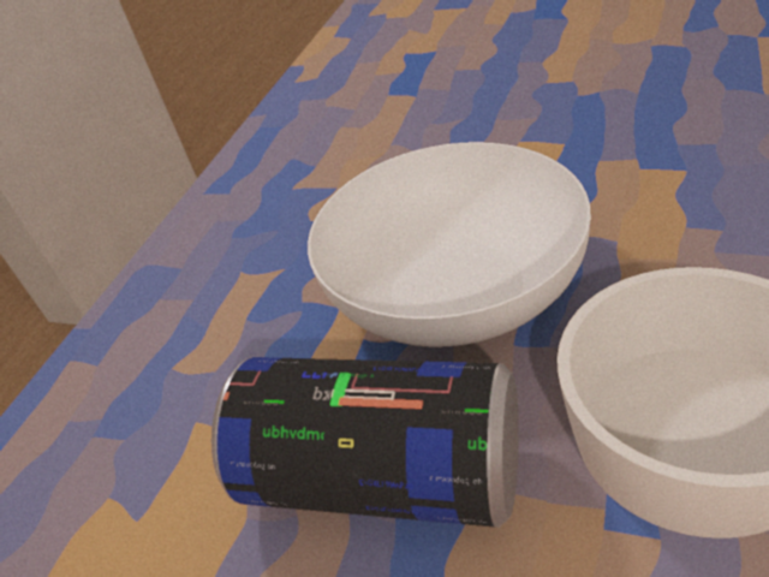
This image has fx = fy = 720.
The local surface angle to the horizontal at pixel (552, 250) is 39 deg.
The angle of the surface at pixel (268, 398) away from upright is 78 deg.
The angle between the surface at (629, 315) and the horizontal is 82 deg.
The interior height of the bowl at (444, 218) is 4.9 cm.
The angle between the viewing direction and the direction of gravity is 49 deg.
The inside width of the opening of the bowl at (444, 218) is 14.9 cm.
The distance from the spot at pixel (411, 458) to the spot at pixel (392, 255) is 18.9 cm.
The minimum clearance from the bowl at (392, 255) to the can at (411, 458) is 2.2 cm.
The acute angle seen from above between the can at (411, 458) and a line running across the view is 12 deg.
